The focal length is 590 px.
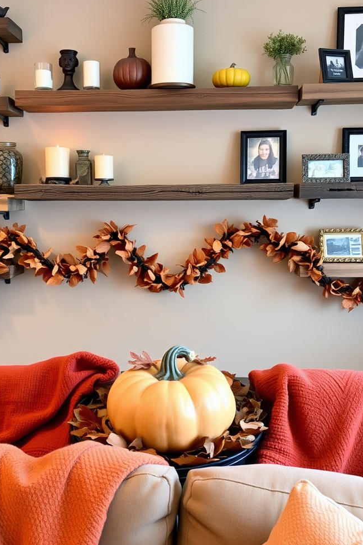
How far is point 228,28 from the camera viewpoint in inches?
110

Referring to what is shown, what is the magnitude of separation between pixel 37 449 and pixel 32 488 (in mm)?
316

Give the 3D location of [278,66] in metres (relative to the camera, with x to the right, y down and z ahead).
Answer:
(0.44, -0.94, 2.71)

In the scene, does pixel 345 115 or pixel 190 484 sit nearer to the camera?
pixel 190 484

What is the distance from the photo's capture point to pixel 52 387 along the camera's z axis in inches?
61.8

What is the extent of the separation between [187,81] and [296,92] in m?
0.49

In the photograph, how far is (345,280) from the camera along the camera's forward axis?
2.92 m

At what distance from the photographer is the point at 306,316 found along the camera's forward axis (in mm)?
2919

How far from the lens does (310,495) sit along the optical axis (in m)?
1.12

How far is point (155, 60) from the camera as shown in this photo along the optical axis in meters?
2.62

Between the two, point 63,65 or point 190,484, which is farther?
point 63,65

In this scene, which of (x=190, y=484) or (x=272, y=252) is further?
(x=272, y=252)

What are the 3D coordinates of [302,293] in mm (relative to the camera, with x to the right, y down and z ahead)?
(591, 105, 2911)

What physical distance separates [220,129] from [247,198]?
1.28 feet

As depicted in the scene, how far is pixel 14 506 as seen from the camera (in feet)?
3.88

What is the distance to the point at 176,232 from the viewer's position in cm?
290

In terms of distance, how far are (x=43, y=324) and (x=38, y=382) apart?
1.42 meters

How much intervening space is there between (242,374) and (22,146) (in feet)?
5.16

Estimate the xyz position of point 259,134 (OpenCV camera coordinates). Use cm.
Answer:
(36, -65, 281)

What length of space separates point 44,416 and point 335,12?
2.28 m

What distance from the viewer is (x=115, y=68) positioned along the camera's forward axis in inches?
107
